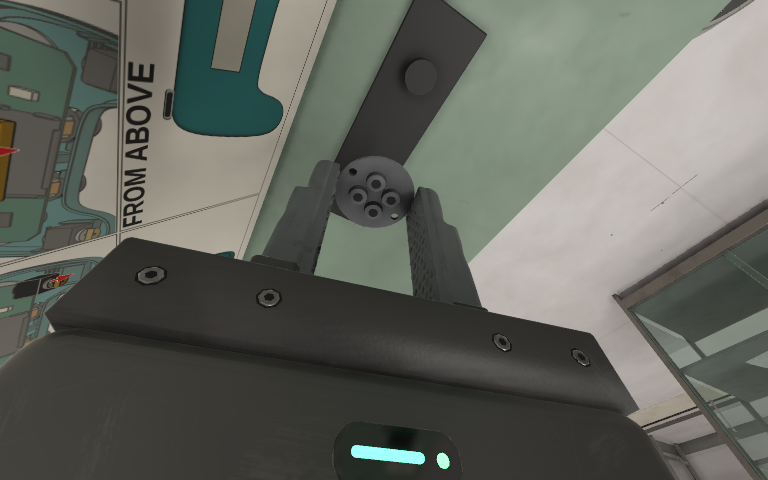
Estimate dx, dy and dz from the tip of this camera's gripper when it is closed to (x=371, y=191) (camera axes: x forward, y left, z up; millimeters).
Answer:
(-4, 2, 0)

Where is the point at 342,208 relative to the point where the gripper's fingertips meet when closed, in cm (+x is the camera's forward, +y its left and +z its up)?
(0.2, 1.7, -0.8)

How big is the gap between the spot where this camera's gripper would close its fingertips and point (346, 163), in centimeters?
7.2

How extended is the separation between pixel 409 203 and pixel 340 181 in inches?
1.40

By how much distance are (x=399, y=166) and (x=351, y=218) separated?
0.037 metres

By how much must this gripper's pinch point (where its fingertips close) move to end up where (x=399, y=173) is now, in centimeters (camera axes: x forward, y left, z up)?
(-1.0, -1.2, 0.7)

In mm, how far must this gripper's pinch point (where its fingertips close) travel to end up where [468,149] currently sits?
94

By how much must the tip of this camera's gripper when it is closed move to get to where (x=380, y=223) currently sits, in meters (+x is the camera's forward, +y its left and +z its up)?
(0.008, -0.003, -0.015)

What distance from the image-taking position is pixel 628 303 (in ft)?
4.897

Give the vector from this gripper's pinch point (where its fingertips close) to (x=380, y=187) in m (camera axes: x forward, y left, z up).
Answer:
(-0.009, -0.003, 0.001)

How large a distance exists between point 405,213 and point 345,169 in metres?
0.038

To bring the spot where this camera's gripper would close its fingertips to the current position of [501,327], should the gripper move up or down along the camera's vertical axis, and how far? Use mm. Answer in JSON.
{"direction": "down", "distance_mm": 44}

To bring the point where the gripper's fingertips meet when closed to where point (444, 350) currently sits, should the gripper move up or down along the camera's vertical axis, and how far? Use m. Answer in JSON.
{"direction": "down", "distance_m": 0.046}

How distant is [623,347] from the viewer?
187.6 cm

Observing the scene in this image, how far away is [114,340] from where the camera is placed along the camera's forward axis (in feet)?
0.147

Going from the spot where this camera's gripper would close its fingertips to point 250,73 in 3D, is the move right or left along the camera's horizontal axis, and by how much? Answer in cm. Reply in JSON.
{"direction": "left", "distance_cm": 5.9}

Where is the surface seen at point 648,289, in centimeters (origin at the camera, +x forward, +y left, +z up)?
(144.0, -125.9, -23.6)

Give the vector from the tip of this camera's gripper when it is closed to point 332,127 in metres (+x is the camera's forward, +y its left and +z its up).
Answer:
(0.050, 0.030, 0.051)

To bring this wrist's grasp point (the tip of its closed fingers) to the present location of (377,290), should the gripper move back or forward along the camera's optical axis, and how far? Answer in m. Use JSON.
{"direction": "back", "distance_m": 0.083}

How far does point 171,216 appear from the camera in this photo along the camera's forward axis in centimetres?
16.6
